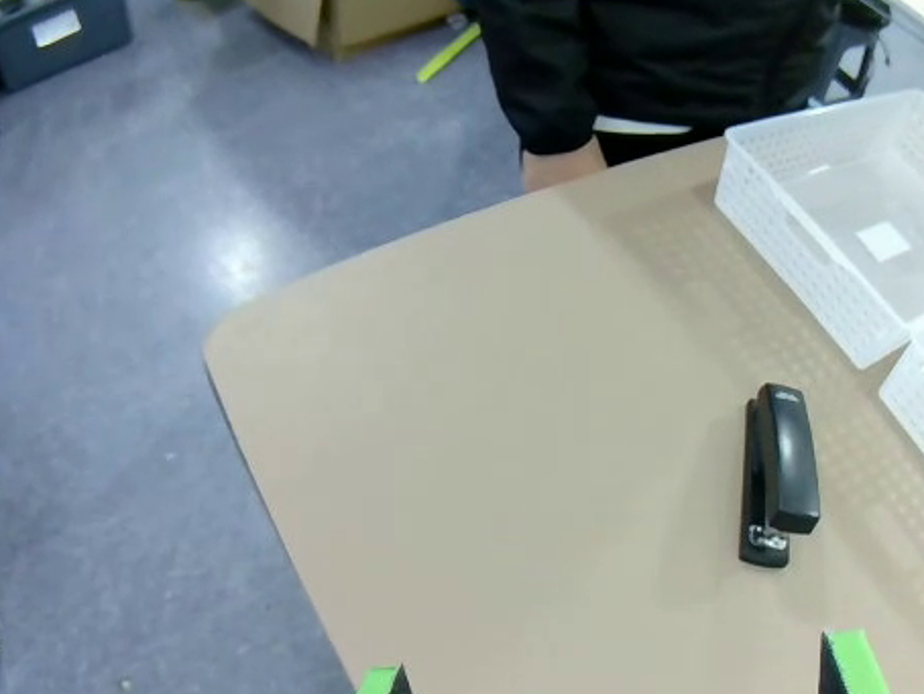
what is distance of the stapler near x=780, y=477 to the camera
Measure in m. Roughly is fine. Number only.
0.43
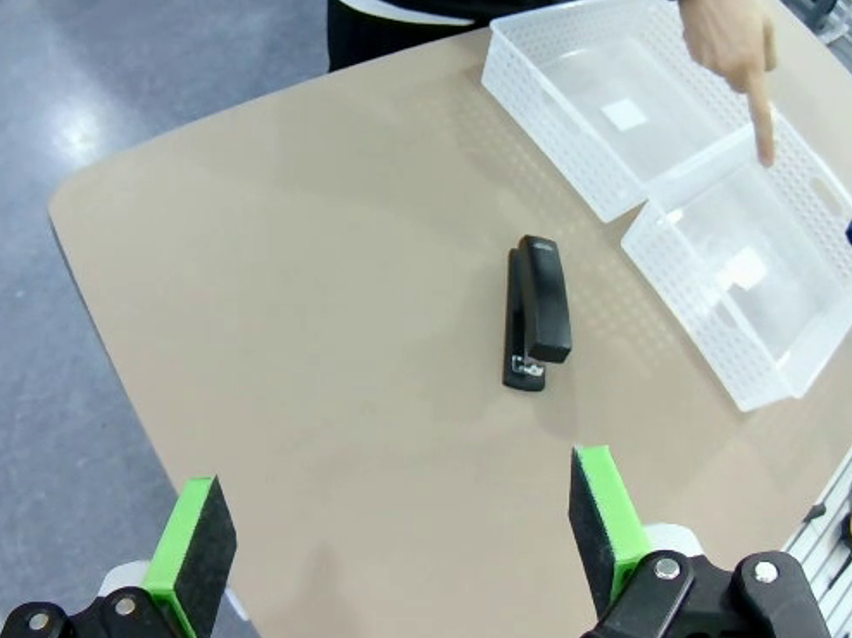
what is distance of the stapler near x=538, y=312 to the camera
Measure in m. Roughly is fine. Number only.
0.43
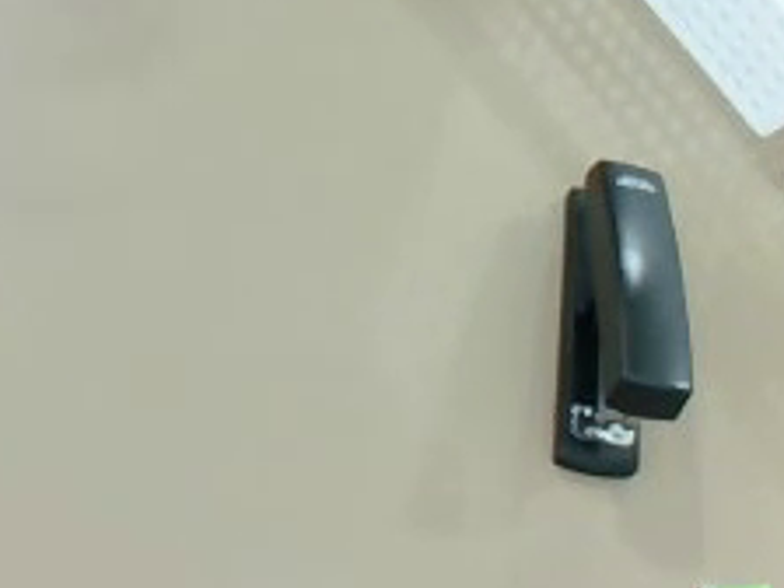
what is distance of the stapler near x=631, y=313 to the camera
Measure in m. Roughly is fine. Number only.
0.43
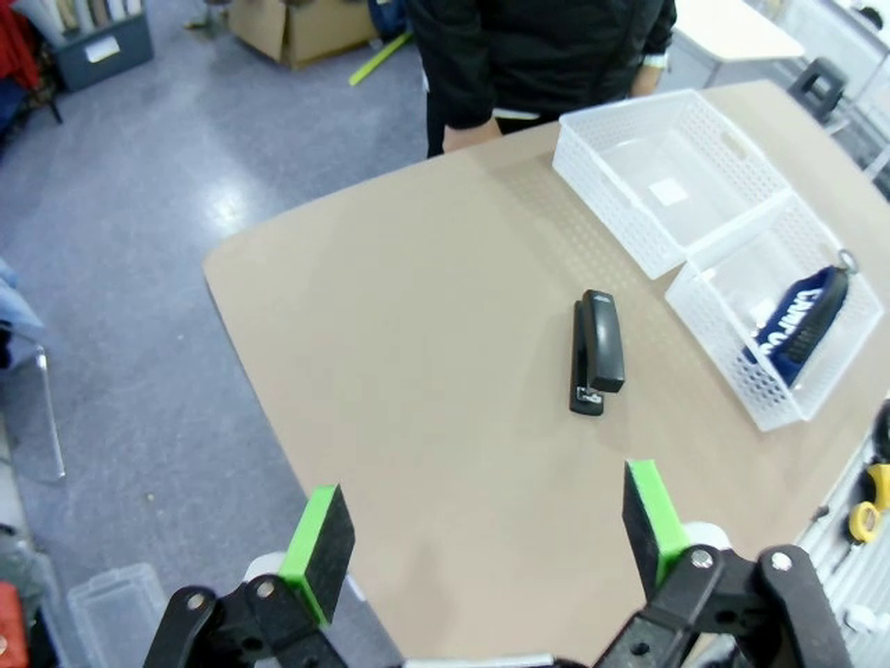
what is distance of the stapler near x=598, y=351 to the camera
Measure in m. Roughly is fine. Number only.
0.43
